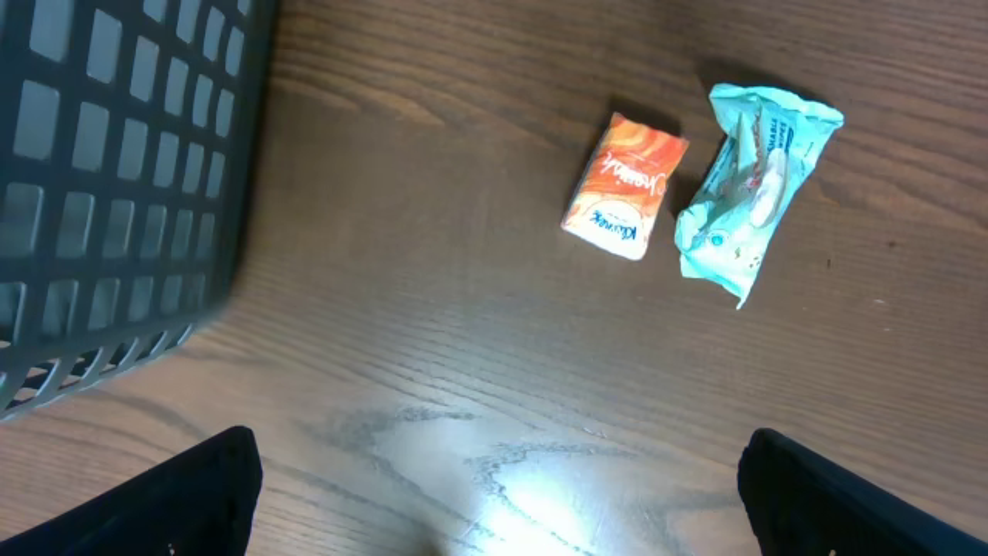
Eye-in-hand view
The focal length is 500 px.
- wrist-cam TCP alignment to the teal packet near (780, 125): Right by 15.3 cm; up by 2.8 cm
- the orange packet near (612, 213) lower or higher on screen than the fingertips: Higher
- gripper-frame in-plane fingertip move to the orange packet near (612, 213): Right by 6.6 cm; down by 2.1 cm
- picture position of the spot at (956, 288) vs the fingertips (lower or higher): Higher
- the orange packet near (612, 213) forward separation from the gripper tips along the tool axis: 20.4 cm
